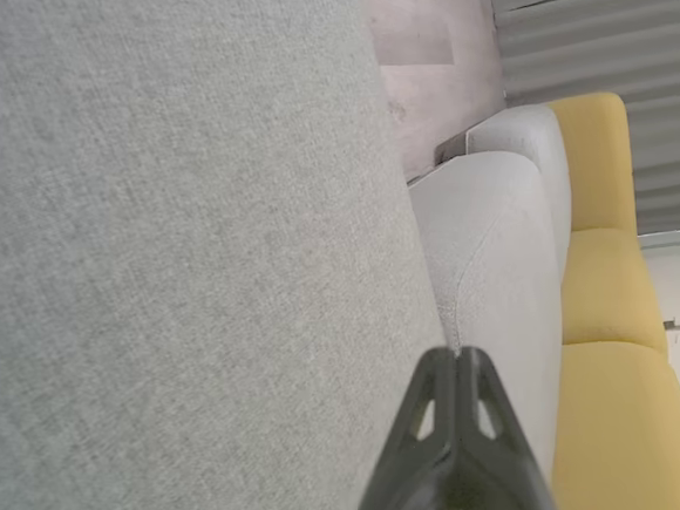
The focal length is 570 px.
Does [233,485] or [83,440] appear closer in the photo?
[83,440]

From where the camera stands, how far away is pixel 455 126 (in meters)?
2.144

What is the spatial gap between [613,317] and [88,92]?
180.8 cm

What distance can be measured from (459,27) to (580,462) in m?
1.882

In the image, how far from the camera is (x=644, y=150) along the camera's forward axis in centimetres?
326.2

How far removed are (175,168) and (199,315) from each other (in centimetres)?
4.3

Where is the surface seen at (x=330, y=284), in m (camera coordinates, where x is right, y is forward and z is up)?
(-0.004, 0.244, -0.012)

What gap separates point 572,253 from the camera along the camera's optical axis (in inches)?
91.90

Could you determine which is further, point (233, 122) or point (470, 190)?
point (470, 190)

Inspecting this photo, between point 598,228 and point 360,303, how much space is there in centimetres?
266.7

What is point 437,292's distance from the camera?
63.0 centimetres

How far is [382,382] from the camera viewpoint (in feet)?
0.903

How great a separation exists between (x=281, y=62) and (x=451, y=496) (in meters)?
0.208

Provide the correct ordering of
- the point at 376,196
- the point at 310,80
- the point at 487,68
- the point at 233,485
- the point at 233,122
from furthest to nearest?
the point at 487,68 > the point at 376,196 > the point at 310,80 > the point at 233,122 > the point at 233,485

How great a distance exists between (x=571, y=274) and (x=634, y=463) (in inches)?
45.76

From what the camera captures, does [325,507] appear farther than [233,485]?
Yes

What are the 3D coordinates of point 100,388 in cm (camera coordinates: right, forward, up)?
(-5.5, 14.2, -3.1)

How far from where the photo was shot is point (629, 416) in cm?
121.5

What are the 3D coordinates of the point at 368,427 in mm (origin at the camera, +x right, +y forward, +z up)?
(12, 252, -77)

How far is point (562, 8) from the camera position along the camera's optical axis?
3.220 m

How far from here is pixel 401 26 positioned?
65.87 inches

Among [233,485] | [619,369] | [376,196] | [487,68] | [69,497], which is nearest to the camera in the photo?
[69,497]

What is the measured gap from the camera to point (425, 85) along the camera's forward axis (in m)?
1.823
